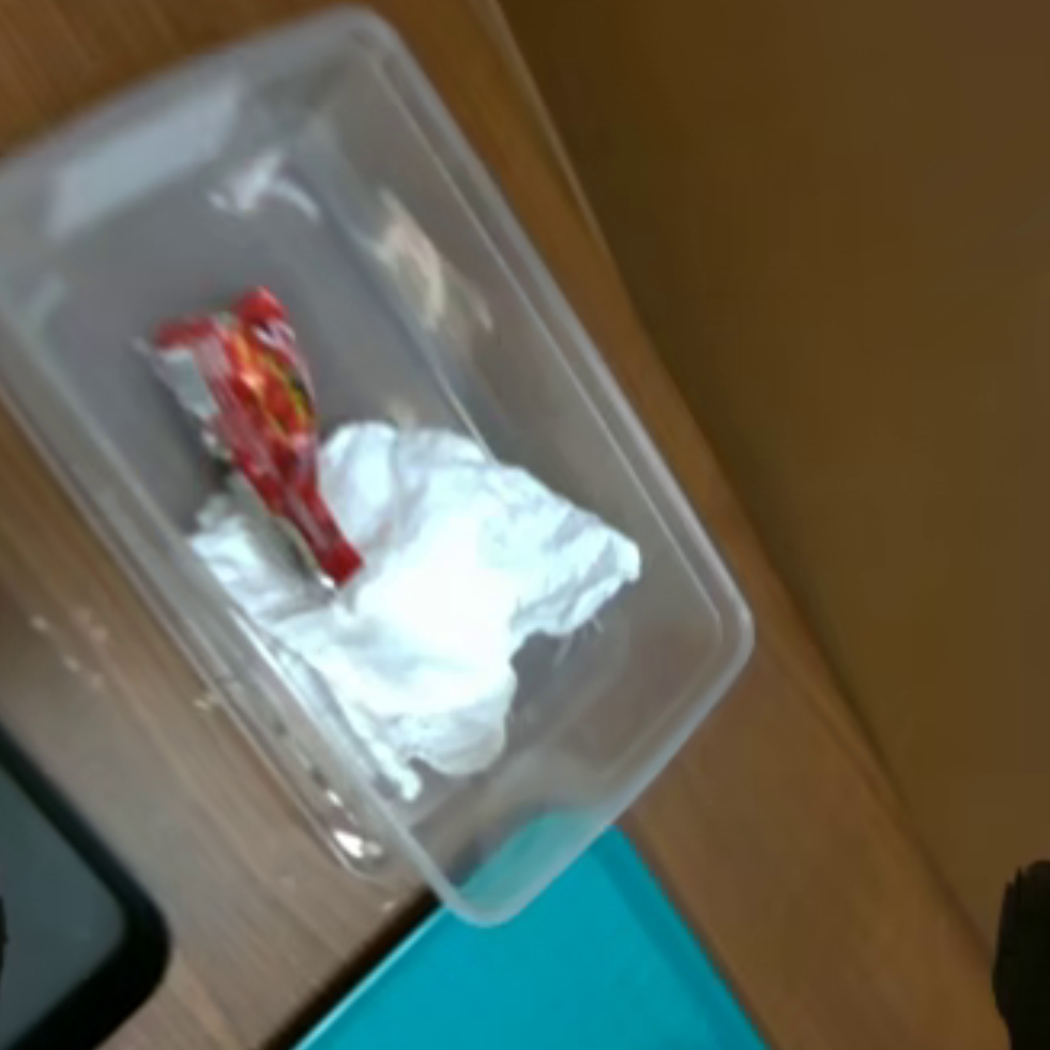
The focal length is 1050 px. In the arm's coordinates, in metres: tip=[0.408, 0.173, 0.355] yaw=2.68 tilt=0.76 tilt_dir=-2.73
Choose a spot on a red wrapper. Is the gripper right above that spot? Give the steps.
Red wrapper: pixel (226, 354)
Spot straight below the gripper: (14, 695)
Gap right in the image ≈ 0.071 m
Gap up in the image ≈ 0.142 m
Image right, in the arm's axes = (cos(yaw), sin(yaw)) = (cos(2.68), sin(2.68)) = (-0.895, 0.445)
Image up, in the arm's axes = (-sin(yaw), cos(yaw)) = (-0.445, -0.895)
Move = gap right · image right + gap up · image up = 0.071 · (-0.895, 0.445) + 0.142 · (-0.445, -0.895) = (-0.127, -0.095) m
Goal = tip + move = (0.408, 0.173) + (-0.127, -0.095) = (0.281, 0.078) m
Distance to move = √((-0.127)² + (-0.095)²) = 0.159 m
Lined up (within 0.02 m)? 0.159 ≥ 0.02, so no
